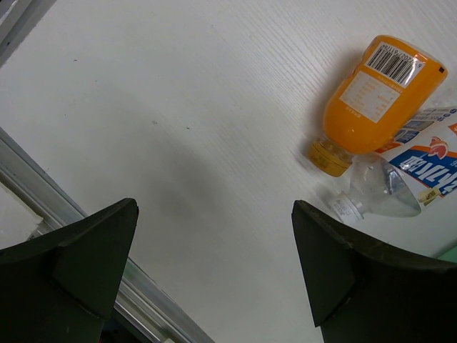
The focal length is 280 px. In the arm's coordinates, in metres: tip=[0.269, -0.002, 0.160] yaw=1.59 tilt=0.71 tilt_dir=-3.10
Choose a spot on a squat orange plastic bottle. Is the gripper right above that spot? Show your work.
Squat orange plastic bottle: at (382, 89)
Spot straight below the gripper: (222, 164)
Gap right in the picture ~ 0.124 m
Gap up in the picture ~ 0.070 m
Picture right, in the arm's axes = (cos(yaw), sin(yaw)) = (cos(1.59), sin(1.59)) = (-0.019, 1.000)
Picture up, in the arm's axes = (-sin(yaw), cos(yaw)) = (-1.000, -0.019)
Move = gap right * picture right + gap up * picture up = 0.124 * (-0.019, 1.000) + 0.070 * (-1.000, -0.019) = (-0.072, 0.123) m
Goal = tip + move = (0.269, -0.002) + (-0.072, 0.123) = (0.197, 0.121) m
Distance to move = sqrt((-0.072)**2 + 0.123**2) = 0.143 m
Lined up (within 0.02 m)? 0.143 >= 0.02, so no
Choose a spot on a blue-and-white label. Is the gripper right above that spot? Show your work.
Blue-and-white label: at (432, 166)
Spot straight below the gripper: (222, 164)
Gap right in the picture ~ 0.172 m
Gap up in the picture ~ 0.011 m
Picture right, in the arm's axes = (cos(yaw), sin(yaw)) = (cos(1.59), sin(1.59)) = (-0.019, 1.000)
Picture up, in the arm's axes = (-sin(yaw), cos(yaw)) = (-1.000, -0.019)
Move = gap right * picture right + gap up * picture up = 0.172 * (-0.019, 1.000) + 0.011 * (-1.000, -0.019) = (-0.014, 0.172) m
Goal = tip + move = (0.269, -0.002) + (-0.014, 0.172) = (0.255, 0.170) m
Distance to move = sqrt((-0.014)**2 + 0.172**2) = 0.173 m
Lined up (within 0.02 m)? 0.173 >= 0.02, so no
